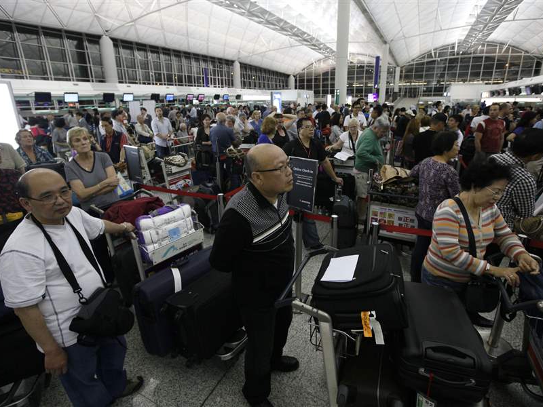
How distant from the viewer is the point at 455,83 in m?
42.9

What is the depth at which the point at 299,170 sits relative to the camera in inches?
127

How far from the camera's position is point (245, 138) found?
347 inches

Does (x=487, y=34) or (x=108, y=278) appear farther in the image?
(x=487, y=34)

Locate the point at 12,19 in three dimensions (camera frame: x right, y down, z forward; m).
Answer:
(-15.82, -11.27, 17.83)

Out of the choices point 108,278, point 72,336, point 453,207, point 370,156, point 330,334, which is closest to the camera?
point 330,334

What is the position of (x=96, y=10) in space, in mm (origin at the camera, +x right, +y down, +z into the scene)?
(-12866, -14231, 21506)

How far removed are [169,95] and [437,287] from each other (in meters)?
24.3

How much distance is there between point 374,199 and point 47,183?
11.5ft

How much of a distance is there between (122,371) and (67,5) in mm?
26282

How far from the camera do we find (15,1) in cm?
1731

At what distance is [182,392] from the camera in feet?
7.42

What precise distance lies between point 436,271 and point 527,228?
46.9 inches

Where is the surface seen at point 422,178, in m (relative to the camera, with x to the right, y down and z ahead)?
(1.62, -0.27, 3.14)

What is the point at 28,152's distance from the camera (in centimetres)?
466

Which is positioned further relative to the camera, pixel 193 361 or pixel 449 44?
pixel 449 44

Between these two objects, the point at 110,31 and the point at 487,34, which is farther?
the point at 487,34

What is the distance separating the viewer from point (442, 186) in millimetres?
2993

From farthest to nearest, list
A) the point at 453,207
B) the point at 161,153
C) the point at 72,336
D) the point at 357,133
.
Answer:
1. the point at 161,153
2. the point at 357,133
3. the point at 453,207
4. the point at 72,336

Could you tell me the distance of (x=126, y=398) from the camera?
7.35 feet

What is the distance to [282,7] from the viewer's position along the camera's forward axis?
26484 millimetres

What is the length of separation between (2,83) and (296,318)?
7656 millimetres

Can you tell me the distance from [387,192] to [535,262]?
1977 mm
